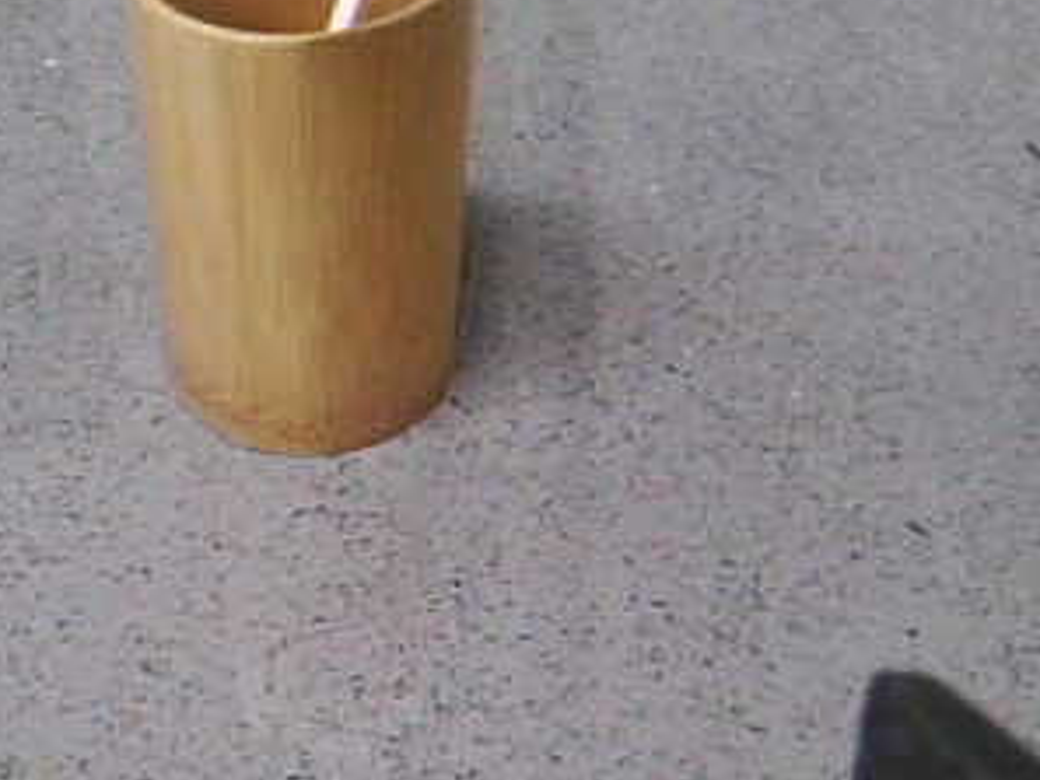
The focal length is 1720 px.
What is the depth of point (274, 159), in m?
0.376
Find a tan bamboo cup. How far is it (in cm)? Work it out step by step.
Position in the image: (306, 145)
Edges: (148, 155), (463, 155)
Apparent size = 463 - 148 = 315 px
Physical size ≈ 7.3 cm
Depth = focal length × physical size / apparent size = 1720 × 7.3 / 315 = 39.9 cm
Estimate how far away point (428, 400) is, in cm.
45.6
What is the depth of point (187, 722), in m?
0.389
